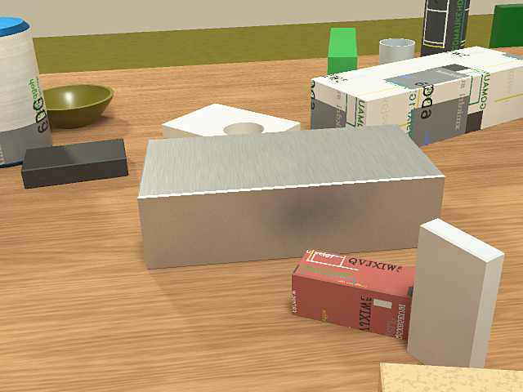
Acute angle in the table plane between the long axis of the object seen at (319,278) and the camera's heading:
67 deg
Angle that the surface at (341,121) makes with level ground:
90 deg
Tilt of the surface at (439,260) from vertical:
0 deg
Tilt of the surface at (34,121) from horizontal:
90 deg
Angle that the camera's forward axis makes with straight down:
63 deg
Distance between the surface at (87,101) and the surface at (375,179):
37.2 cm
